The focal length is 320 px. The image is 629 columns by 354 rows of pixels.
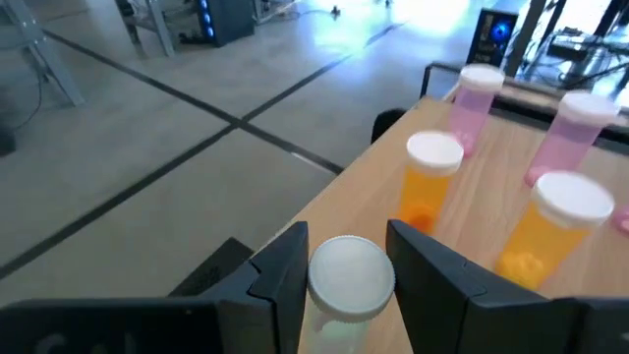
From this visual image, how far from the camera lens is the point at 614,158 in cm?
23.0

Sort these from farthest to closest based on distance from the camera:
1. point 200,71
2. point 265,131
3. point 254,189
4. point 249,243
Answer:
point 200,71
point 265,131
point 254,189
point 249,243

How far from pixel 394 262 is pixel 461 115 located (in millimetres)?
164

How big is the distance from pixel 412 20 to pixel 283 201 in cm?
270.4

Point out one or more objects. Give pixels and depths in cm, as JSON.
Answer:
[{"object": "white-capped medicine bottle", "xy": [351, 278], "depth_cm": 9.2}]

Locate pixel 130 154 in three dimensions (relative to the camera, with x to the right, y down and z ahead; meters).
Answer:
(-1.070, -0.143, 1.803)

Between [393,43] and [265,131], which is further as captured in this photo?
[393,43]

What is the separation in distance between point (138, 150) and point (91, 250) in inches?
26.64

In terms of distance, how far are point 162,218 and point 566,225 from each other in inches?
61.53

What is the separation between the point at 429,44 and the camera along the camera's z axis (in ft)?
9.209

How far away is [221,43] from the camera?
2.843 m

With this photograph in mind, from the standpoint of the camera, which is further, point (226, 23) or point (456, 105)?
point (226, 23)

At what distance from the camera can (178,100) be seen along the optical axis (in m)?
2.218

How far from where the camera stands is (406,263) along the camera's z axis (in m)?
0.086

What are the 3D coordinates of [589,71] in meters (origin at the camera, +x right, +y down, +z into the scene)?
(1.888, -0.756, 2.192)

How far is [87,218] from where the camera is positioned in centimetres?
146.6

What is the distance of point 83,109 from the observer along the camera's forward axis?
218.3cm

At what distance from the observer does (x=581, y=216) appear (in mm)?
119
